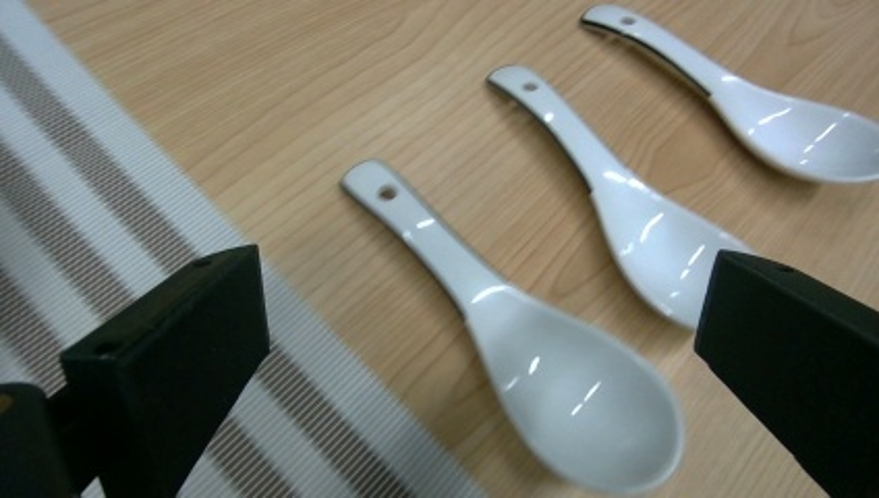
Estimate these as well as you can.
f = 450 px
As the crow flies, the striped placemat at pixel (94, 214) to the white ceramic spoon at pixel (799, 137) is 26.3 cm.
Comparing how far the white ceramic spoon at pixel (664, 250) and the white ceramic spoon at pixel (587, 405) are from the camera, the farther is the white ceramic spoon at pixel (664, 250).
